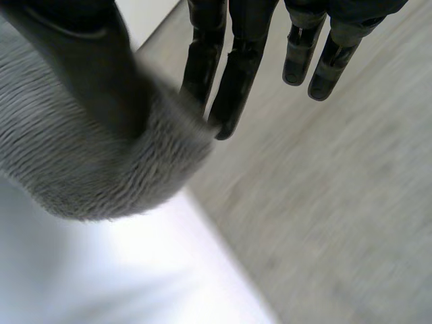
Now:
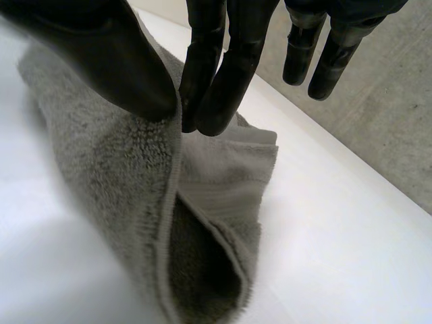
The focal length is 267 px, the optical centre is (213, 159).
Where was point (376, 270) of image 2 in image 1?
out of view
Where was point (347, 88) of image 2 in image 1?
[219, 173]
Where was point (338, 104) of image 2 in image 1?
[210, 186]
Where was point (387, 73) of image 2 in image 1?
[250, 169]
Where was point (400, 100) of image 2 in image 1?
[256, 195]
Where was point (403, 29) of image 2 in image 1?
[265, 137]
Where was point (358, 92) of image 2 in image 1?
[227, 180]
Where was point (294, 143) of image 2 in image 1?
[139, 231]
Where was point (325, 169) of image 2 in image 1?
[161, 263]
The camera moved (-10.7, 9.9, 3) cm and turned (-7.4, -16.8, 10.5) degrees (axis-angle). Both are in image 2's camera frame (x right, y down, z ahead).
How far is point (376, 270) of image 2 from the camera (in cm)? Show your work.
In image 1: out of view, so can't triangulate
Depth ≈ 27.8 cm
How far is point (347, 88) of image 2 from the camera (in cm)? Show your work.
In image 1: (219, 173)
Lens distortion: small
Without the rotation = (219, 173) rotated by (7.4, 16.8, -10.5) degrees = (299, 129)
Shift in x = 299 − 347 = -48 px
Pixels from centre = 299 − 213 = 86 px
Depth = (focal length × move right − pixels from centre × move ahead) / shift = (267 × (-10.7) − 86 × 3) / (-48) = (-2856.9 − 258) / (-48) = -3114.9 / (-48) = 64.9 cm
